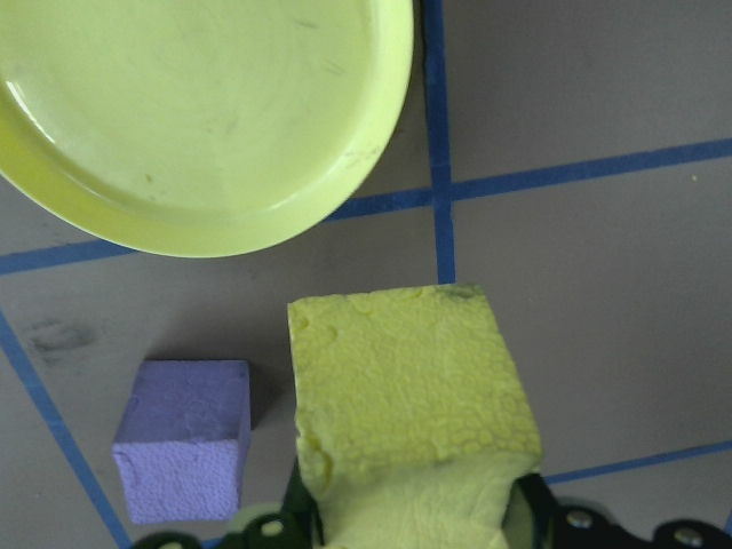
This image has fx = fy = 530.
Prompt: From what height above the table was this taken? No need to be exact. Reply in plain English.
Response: It's 9 inches up.

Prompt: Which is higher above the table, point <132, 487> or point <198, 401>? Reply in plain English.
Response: Point <132, 487> is higher.

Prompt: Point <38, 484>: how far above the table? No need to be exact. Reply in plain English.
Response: Its height is 0 inches.

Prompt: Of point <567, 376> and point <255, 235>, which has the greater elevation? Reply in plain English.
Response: Point <255, 235> is higher.

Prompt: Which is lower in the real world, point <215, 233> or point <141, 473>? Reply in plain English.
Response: It's point <215, 233>.

